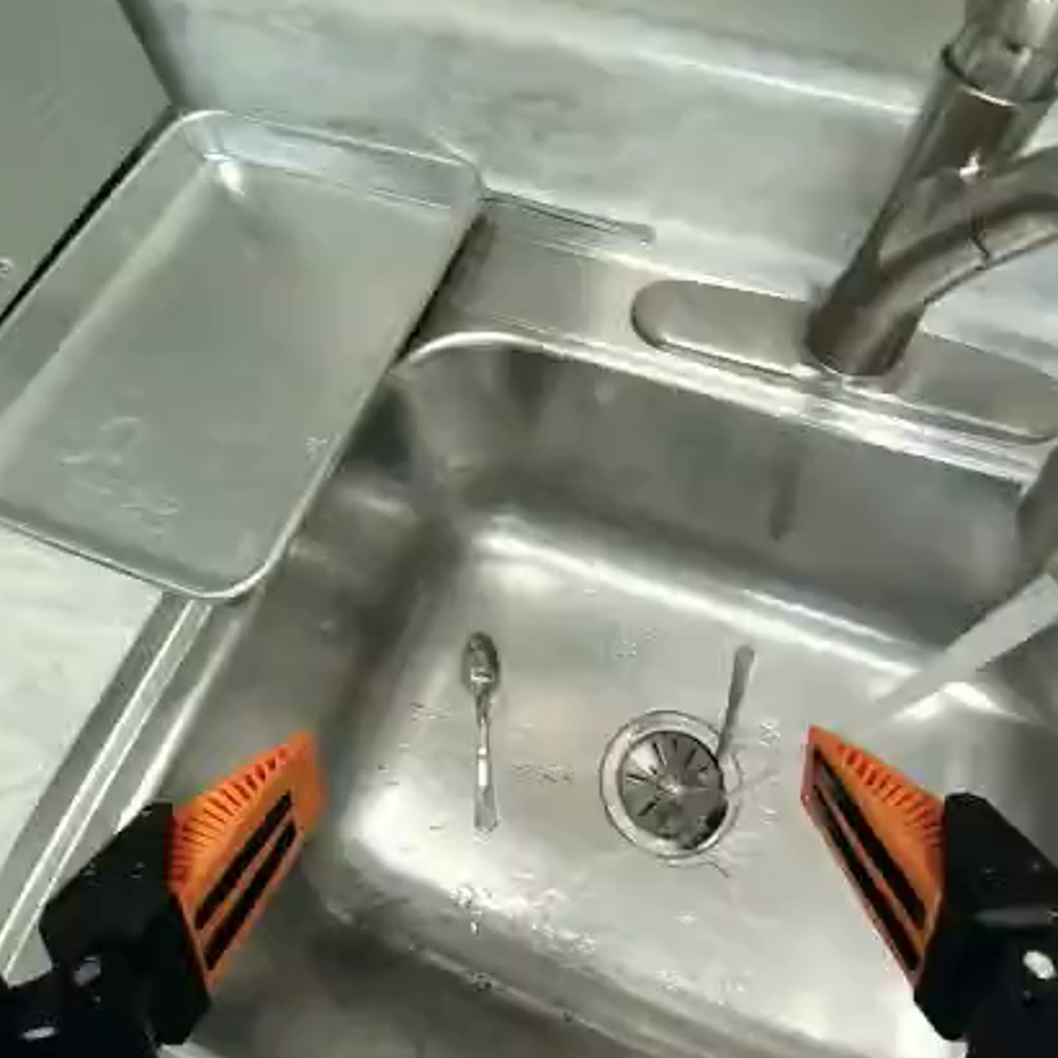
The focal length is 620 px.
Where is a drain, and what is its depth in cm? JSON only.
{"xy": [668, 786], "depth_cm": 50.7}
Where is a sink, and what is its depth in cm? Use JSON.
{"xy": [559, 583], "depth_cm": 54.4}
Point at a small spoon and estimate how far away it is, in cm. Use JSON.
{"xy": [485, 709], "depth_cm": 52.1}
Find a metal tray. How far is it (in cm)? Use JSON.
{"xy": [202, 348], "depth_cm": 38.6}
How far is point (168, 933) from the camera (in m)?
0.11
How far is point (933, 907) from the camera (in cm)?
11.8
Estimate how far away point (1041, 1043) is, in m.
0.09
